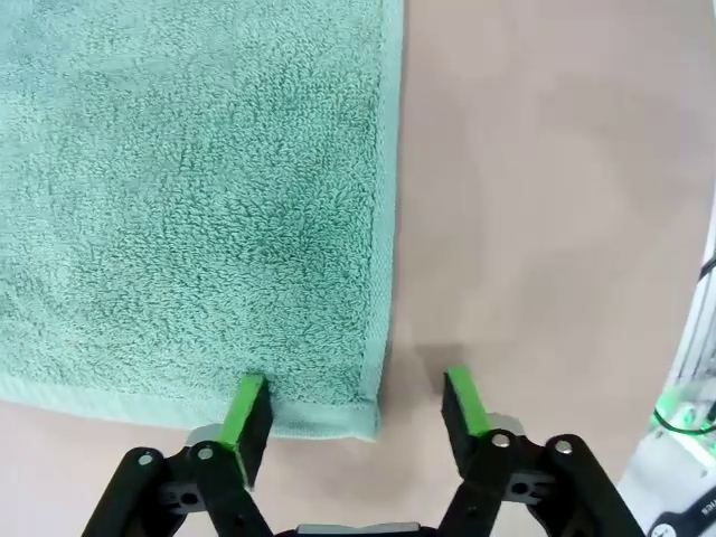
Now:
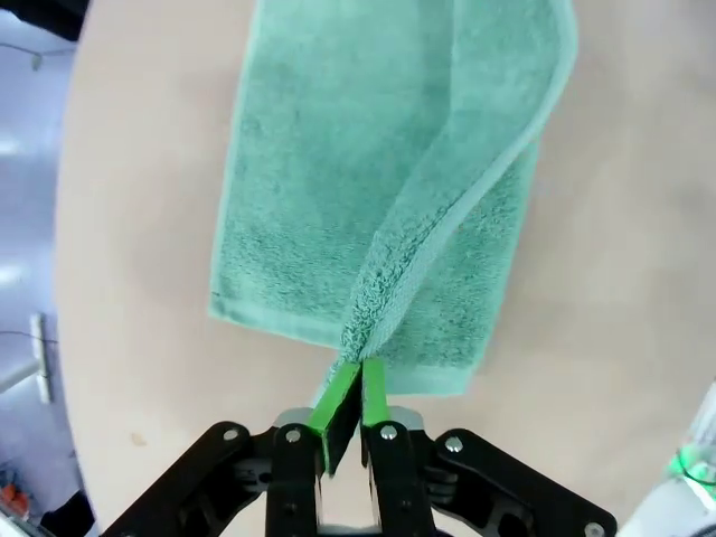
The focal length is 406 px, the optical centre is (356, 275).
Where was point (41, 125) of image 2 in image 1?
out of view
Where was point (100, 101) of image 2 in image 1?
out of view
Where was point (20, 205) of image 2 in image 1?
out of view
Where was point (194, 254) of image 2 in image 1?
out of view
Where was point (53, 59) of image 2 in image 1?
out of view
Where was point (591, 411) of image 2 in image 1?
hidden
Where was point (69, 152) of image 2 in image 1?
out of view
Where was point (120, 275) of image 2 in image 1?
out of view
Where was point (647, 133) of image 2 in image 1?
out of view
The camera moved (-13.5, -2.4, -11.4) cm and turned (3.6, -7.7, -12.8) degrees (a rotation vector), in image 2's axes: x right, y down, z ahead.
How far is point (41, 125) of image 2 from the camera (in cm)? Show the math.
In image 1: out of view, so can't triangulate
Estimated depth ≈ 121.6 cm
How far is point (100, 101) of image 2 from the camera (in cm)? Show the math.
In image 1: out of view, so can't triangulate
Estimated depth ≈ 26.0 cm
